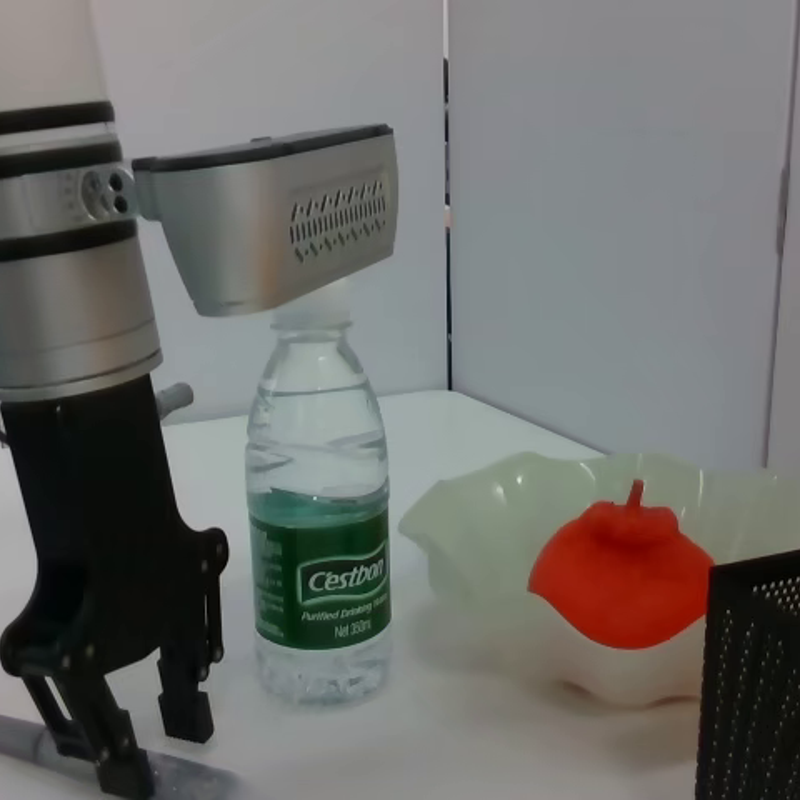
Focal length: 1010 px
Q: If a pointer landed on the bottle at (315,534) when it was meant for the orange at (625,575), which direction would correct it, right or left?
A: right
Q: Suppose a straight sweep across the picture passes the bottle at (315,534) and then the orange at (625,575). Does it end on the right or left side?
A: right
